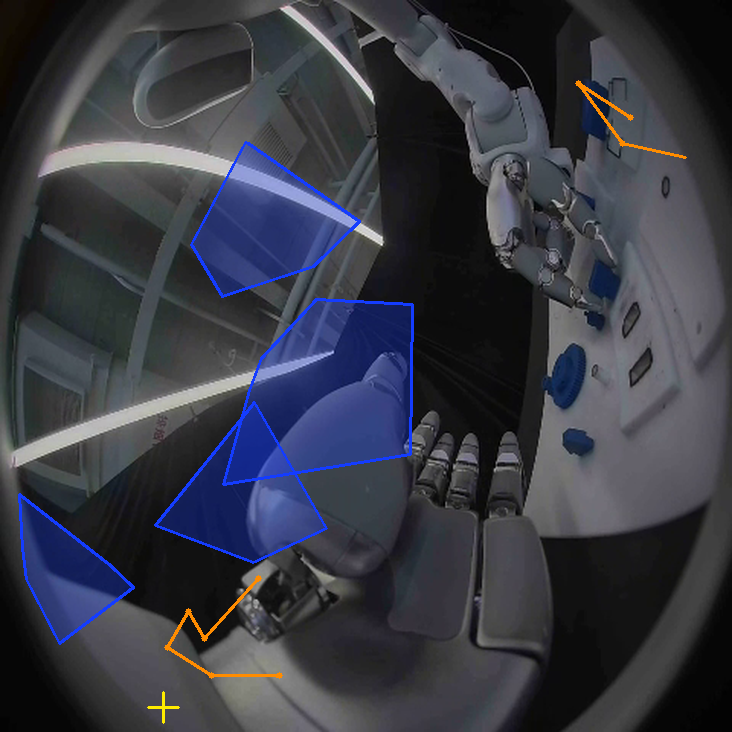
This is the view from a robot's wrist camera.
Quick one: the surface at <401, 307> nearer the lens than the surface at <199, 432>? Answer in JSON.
{"answer": false}
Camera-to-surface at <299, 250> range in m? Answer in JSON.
{"answer_m": 2.38}
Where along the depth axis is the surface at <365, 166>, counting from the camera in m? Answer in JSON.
{"answer_m": 2.52}
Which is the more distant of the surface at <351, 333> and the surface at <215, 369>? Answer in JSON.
{"answer": "surface at <215, 369>"}
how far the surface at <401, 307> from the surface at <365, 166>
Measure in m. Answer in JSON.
{"answer_m": 2.34}
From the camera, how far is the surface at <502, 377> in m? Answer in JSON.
{"answer_m": 0.94}
